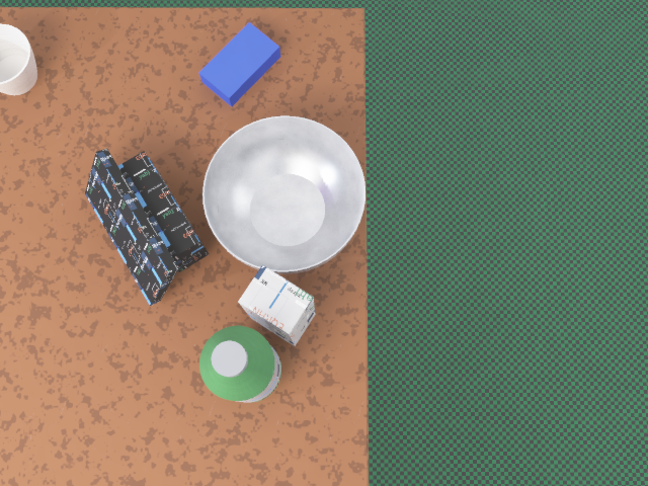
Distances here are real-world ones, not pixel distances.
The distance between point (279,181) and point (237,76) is 133 mm.
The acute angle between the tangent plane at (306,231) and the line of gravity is 90°.
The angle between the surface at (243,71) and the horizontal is 0°.
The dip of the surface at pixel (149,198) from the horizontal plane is 0°.
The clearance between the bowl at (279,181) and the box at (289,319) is 5 mm.
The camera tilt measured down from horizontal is 77°.
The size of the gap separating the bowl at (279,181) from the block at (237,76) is 65 mm.
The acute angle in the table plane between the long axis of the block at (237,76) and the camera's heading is 42°.
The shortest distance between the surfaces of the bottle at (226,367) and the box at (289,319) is 13 mm.
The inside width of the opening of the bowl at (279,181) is 168 mm.
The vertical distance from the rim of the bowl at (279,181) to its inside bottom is 67 mm.
